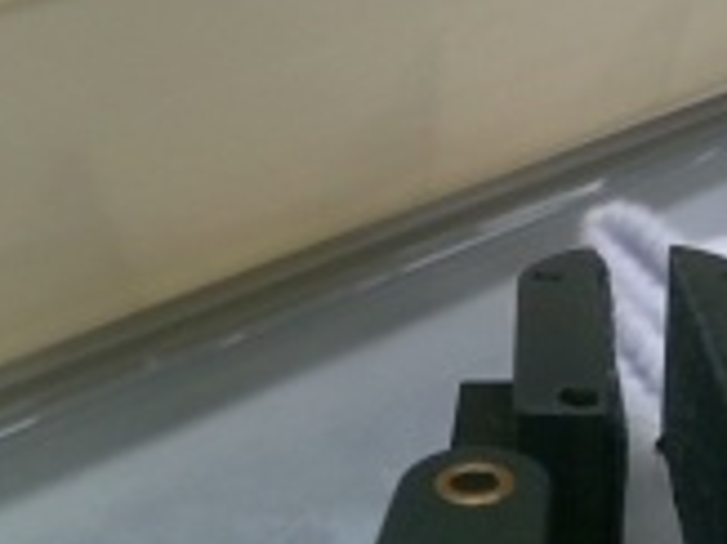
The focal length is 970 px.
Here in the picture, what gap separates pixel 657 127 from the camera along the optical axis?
0.204 m

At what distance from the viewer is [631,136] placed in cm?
20.3

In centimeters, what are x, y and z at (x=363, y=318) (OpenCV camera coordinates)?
(0.1, 0.9, 18.1)

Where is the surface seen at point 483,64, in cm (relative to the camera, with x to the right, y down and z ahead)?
(2.2, -3.6, 16.8)

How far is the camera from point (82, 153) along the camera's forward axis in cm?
14.4

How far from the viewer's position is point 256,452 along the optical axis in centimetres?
16.6

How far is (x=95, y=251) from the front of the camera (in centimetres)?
16.1

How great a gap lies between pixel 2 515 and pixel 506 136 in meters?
0.108

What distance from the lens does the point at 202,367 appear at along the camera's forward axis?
0.580 ft

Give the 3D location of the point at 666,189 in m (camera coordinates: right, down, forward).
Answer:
(0.064, -0.017, 0.197)

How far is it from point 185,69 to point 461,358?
70mm

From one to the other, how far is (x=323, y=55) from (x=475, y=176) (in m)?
0.053

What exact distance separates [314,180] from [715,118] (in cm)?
9.4

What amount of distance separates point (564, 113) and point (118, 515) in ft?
0.357

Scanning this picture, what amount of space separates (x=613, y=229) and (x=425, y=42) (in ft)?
0.164

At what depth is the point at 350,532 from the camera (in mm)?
157

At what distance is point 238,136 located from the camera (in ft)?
0.510

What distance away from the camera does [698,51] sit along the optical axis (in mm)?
196
